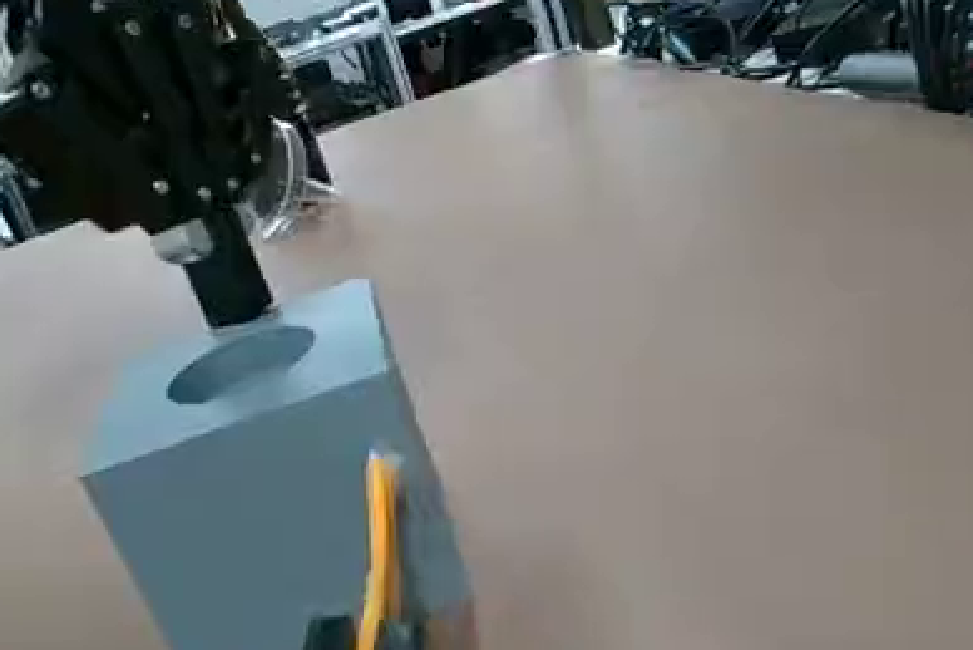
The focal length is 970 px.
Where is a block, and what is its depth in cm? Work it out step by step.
Position in the image: (231, 442)
Edges: (116, 543), (421, 436)
Span in pixels = √((421 − 116)² + (543 − 436)²) = 323 px
True span ≈ 9.0 cm
Distance = focal length × true span ÷ span in pixels = 970 × 9.0 ÷ 323 = 27.0 cm
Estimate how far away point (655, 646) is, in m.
0.249
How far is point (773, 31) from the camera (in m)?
0.961
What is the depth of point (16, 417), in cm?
61.8
